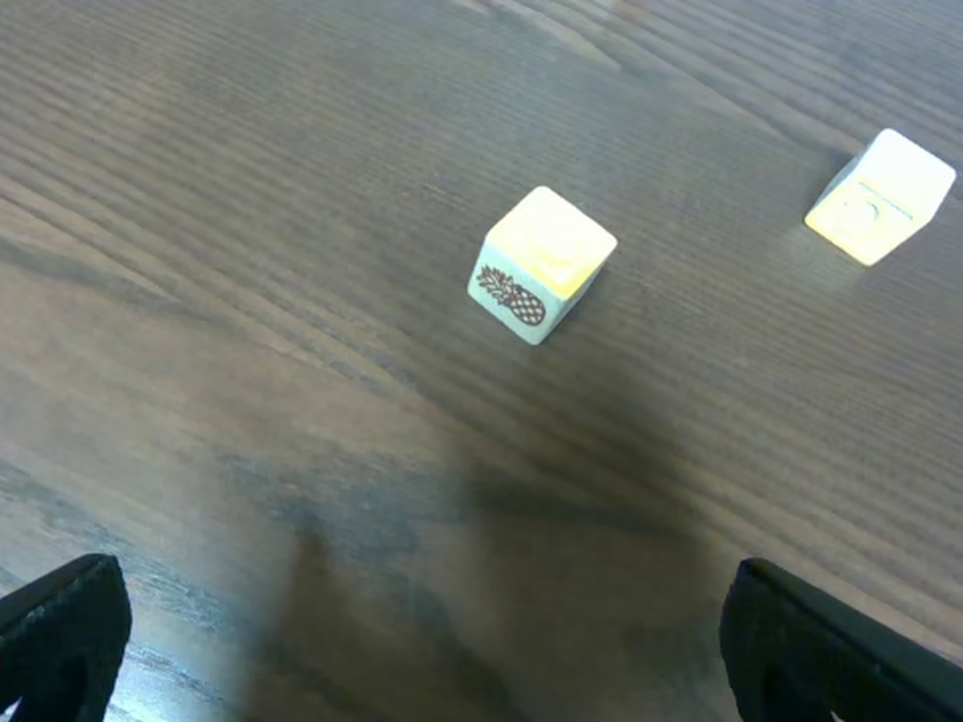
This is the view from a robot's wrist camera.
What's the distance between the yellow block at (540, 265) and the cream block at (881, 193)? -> approx 13.2 centimeters
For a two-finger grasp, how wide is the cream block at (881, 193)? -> 3.1 centimeters wide.
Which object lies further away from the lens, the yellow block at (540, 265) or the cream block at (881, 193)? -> It would be the cream block.
